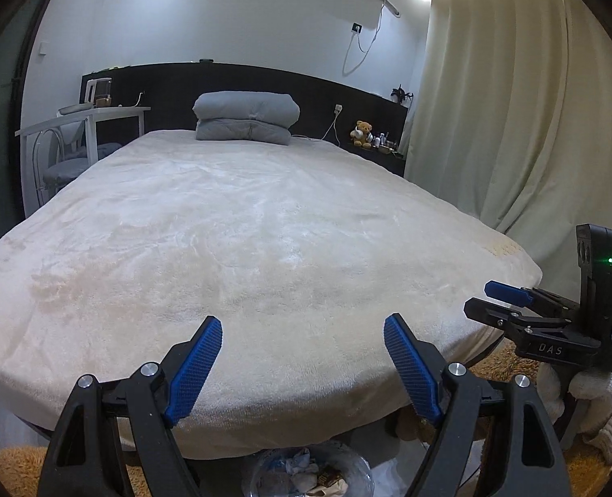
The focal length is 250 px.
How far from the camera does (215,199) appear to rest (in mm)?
471

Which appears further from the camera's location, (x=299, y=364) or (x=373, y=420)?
(x=373, y=420)

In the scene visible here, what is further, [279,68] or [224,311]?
[279,68]

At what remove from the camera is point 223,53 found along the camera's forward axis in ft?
4.743

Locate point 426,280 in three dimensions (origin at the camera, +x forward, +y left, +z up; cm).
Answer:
(37.4, -19.8, -5.1)

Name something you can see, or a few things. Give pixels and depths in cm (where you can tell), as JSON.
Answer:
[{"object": "folded grey quilt", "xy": [247, 116], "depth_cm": 137.7}, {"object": "white table", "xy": [101, 114]}, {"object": "bed", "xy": [263, 236], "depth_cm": 38.0}]

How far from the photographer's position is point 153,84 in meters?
1.345

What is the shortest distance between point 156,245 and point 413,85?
277.2 cm

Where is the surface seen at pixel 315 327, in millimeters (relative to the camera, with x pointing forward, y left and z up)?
(264, -10, -86)

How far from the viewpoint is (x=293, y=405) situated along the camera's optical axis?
0.210m

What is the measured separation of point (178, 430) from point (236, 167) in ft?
2.355

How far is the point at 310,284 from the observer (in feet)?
1.006

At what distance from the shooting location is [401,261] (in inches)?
15.43

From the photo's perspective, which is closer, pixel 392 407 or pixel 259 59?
pixel 392 407

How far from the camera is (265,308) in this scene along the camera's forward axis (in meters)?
0.265

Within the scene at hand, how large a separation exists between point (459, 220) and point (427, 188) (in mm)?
1343

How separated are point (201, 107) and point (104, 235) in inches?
52.58

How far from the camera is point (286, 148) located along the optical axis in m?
1.368
